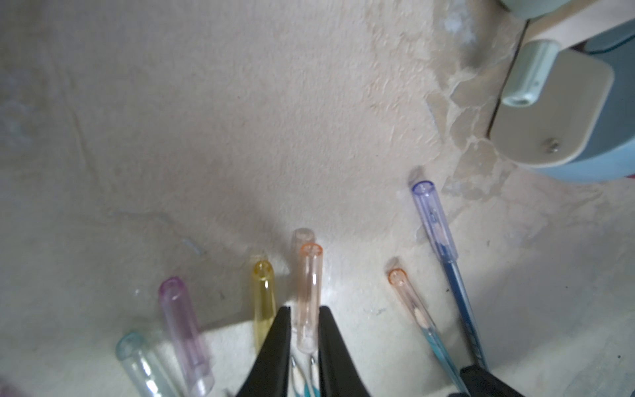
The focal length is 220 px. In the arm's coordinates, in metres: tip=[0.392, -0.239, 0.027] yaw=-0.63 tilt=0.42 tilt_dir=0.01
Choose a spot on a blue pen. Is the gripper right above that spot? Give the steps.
Blue pen: pixel (424, 191)
Spot straight below the gripper: (302, 306)
Gap right in the picture ≈ 0.060 m
Gap up in the picture ≈ 0.047 m
Picture right, in the arm's axes = (cos(yaw), sin(yaw)) = (cos(-0.63), sin(-0.63)) = (0.808, -0.589)
Picture up, in the arm's axes = (-sin(yaw), cos(yaw)) = (0.589, 0.808)
Move = gap right * picture right + gap up * picture up = 0.060 * (0.808, -0.589) + 0.047 * (0.589, 0.808) = (0.076, 0.003) m
Target = tip + move = (0.392, -0.239) + (0.076, 0.003) = (0.468, -0.236) m
Distance to move = sqrt(0.076^2 + 0.003^2) = 0.076 m
Lined up (within 0.02 m)? 0.076 >= 0.02, so no
